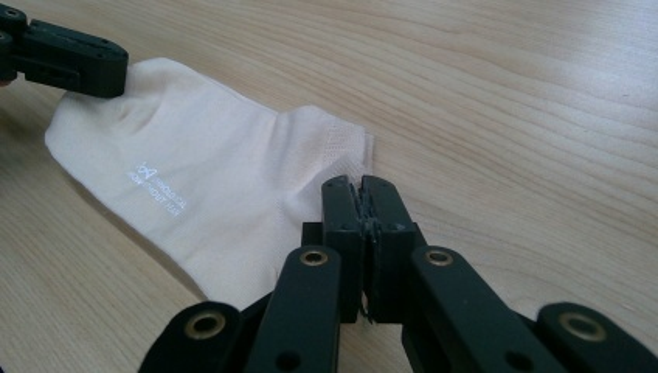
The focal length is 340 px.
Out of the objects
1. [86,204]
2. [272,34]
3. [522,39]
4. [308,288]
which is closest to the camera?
[308,288]

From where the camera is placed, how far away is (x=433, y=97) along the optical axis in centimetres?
17.1

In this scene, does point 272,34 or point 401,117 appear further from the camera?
point 272,34

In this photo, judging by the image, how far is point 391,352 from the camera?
0.113m

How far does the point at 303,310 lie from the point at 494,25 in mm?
204

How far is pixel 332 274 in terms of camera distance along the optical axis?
65mm

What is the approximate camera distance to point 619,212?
128mm

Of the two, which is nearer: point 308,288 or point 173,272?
point 308,288

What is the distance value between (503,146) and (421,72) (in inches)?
2.39

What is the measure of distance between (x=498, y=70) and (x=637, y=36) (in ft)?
0.242

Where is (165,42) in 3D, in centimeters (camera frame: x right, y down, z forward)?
(-11.1, -9.8, 22.9)

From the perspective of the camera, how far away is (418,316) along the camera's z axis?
0.230 ft

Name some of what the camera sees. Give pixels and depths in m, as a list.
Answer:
- sock (210, 179): 0.151 m

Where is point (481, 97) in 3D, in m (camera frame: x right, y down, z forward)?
(0.076, -0.044, 0.167)

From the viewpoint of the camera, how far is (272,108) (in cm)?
18.2

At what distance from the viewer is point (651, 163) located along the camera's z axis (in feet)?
0.448

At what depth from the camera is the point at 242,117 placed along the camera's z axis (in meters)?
0.170

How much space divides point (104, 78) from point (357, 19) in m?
0.148
